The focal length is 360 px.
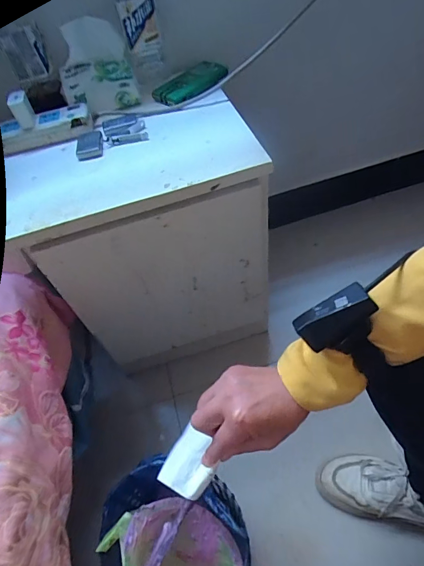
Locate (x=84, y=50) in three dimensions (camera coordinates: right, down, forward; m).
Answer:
(-0.205, -0.373, 0.574)

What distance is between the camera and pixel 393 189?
1.137 metres

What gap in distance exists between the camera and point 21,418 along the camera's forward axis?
1.422 feet

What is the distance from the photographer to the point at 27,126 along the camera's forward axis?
22.03 inches

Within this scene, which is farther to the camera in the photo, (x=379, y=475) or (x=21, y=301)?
(x=379, y=475)

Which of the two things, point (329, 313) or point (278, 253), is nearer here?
point (329, 313)

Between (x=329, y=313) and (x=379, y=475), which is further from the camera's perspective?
(x=379, y=475)

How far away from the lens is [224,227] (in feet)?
1.847

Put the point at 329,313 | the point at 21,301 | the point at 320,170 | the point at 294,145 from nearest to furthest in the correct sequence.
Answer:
the point at 329,313 → the point at 21,301 → the point at 294,145 → the point at 320,170

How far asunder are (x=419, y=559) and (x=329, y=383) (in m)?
0.507

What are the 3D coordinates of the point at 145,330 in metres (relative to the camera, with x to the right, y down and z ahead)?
(-0.130, 0.093, 0.706)

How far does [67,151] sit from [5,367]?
0.336 m

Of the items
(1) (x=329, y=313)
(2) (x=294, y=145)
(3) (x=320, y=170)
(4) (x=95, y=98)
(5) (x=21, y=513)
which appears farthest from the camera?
(3) (x=320, y=170)

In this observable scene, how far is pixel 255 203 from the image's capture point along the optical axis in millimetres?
547

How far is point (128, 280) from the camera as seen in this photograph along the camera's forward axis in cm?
58.8

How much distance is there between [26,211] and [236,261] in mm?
333

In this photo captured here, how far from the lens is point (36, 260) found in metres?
0.508

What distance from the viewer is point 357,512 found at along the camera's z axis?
2.076 feet

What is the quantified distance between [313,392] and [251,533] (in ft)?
1.506

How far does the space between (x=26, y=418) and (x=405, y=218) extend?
1.114 metres

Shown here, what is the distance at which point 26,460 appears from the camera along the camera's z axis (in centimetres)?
40.8

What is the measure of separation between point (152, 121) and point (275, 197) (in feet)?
1.690

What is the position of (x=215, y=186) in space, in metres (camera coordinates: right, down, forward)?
(0.005, -0.132, 0.492)
